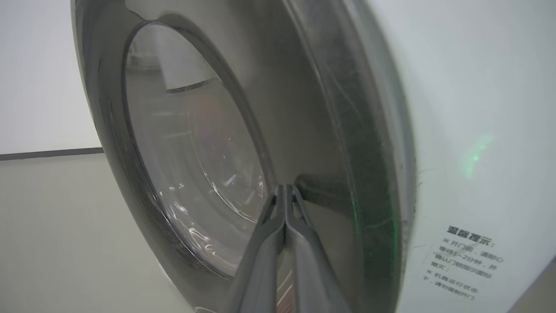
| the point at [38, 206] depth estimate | 95.0 centimetres. |
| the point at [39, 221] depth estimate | 86.5 centimetres. |
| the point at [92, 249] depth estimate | 73.4 centimetres. |
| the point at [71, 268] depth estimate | 66.0 centimetres. |
